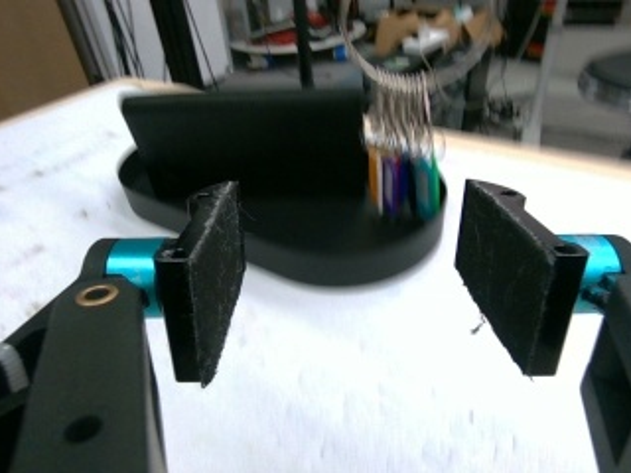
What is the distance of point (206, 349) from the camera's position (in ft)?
0.272

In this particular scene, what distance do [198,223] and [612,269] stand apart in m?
0.082

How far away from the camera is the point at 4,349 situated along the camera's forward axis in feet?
0.231

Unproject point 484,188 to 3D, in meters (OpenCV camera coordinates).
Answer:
(0.040, -0.011, 0.101)

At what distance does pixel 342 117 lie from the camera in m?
0.313

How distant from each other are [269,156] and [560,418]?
256 mm

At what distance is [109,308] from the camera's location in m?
0.068

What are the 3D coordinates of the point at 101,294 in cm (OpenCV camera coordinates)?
(-3.6, 1.0, 7.1)

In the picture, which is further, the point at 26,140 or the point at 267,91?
the point at 26,140

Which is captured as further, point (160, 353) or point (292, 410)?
point (160, 353)

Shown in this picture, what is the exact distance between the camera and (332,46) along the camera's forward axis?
2.756 meters

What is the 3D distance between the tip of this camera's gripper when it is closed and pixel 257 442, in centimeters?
13.5

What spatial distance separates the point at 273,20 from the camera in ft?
9.596

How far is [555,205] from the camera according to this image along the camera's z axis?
332 mm

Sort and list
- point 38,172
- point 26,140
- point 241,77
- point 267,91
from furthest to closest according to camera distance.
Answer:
point 241,77, point 26,140, point 38,172, point 267,91

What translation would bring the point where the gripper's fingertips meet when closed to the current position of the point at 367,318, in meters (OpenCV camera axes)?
(0.022, 0.043, 0.146)

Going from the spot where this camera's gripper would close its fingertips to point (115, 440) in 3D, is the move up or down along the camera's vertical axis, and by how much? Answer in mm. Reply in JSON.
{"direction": "down", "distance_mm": 16}

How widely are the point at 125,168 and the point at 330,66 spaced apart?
8.413ft

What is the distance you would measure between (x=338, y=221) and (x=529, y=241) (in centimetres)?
25.6

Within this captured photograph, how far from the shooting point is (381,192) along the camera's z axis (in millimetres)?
329

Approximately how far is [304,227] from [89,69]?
198.7 centimetres

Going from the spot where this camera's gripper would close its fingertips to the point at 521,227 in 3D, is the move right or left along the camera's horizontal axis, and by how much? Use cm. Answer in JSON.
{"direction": "right", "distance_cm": 3.2}

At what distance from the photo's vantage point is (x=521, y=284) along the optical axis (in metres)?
0.085

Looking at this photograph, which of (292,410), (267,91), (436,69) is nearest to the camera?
(292,410)

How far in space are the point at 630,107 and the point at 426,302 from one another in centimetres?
82.6

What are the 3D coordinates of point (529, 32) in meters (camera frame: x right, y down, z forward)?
(1.214, -1.159, 2.408)

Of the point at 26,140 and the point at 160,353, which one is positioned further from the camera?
the point at 26,140
